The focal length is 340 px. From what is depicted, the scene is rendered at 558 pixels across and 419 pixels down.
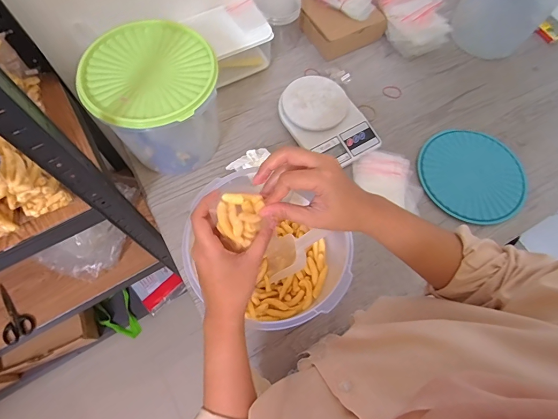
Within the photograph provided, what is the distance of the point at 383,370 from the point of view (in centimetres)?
28.4

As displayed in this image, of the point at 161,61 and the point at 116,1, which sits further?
the point at 116,1

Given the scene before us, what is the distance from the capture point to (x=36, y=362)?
1044mm

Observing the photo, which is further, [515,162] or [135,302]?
[135,302]

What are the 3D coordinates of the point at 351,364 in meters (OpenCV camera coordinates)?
(0.067, 0.143, 0.313)

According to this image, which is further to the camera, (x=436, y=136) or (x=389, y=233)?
(x=436, y=136)

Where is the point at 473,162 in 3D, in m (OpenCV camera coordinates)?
(0.396, -0.095, 0.688)

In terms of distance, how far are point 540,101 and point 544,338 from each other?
732 mm

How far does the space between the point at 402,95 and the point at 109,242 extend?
790 millimetres

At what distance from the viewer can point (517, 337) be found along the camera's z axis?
0.26 metres

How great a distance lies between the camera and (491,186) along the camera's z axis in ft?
2.17

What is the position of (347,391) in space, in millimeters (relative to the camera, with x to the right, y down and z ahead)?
(58, 154, 286)

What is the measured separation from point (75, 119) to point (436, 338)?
634 millimetres

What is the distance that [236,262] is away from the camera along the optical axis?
34.8cm

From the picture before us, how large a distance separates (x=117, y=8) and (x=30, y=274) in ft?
2.22

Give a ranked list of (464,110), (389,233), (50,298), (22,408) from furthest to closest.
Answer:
(22,408), (50,298), (464,110), (389,233)

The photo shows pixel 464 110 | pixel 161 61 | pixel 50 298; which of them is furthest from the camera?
pixel 50 298

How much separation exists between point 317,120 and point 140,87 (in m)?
0.33

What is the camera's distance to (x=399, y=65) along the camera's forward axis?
0.80 m

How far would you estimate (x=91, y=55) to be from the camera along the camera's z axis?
0.54 meters

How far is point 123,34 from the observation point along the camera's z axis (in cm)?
56.6

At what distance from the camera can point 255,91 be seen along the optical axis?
29.62 inches

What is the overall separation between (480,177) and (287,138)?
39.3 centimetres
